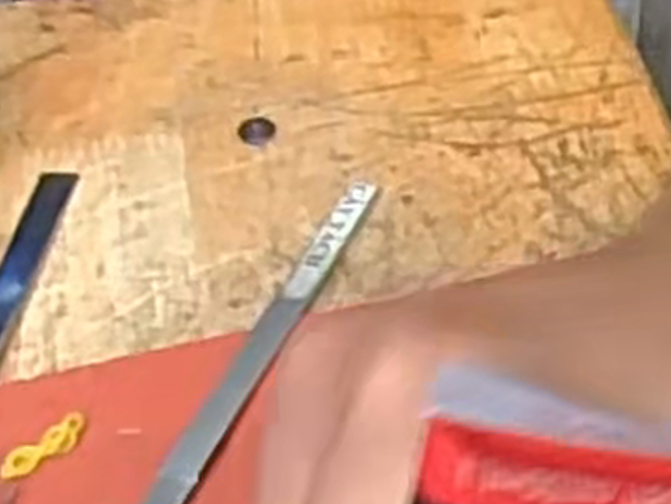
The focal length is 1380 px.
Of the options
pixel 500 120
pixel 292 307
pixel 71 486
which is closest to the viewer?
pixel 71 486

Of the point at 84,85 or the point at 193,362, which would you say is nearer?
the point at 193,362

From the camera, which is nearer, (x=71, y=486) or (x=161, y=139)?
(x=71, y=486)

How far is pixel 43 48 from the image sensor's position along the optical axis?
435 millimetres

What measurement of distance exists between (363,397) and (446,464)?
0.090ft

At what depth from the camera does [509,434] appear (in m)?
0.158

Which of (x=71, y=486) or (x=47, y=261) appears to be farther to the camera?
(x=47, y=261)

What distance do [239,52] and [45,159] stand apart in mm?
70

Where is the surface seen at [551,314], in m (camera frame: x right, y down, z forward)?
(0.030, 0.009, 0.194)

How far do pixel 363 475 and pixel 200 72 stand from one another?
10.22 inches

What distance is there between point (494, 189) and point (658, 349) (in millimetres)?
190

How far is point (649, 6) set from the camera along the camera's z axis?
56.0cm

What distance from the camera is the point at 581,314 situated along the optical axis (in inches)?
7.68

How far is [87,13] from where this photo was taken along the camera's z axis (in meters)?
0.447

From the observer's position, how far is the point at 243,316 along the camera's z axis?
1.164ft

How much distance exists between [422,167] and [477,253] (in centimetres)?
3.7

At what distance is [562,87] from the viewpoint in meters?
0.405

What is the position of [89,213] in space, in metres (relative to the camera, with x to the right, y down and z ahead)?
(-0.068, -0.011, 0.384)

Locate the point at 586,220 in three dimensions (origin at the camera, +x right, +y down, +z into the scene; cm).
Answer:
(6.7, -0.8, 36.7)

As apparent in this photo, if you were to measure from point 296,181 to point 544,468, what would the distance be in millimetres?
234

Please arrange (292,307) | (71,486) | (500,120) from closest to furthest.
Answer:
(71,486) → (292,307) → (500,120)

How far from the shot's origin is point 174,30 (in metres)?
0.436

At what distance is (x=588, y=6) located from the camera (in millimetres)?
430
